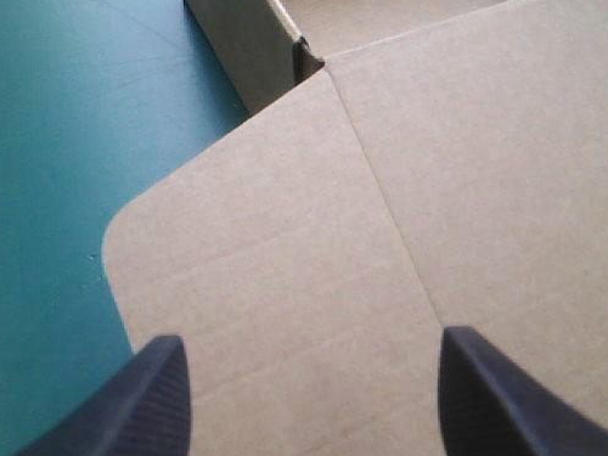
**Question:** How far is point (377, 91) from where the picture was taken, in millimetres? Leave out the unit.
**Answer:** 228

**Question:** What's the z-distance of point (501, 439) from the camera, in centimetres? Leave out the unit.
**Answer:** 8.7

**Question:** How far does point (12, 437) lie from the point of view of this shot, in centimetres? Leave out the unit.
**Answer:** 24.5

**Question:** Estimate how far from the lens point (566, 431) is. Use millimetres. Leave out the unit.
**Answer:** 79

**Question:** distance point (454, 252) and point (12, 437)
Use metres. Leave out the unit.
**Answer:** 0.188

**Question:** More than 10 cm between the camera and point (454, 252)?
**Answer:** Yes

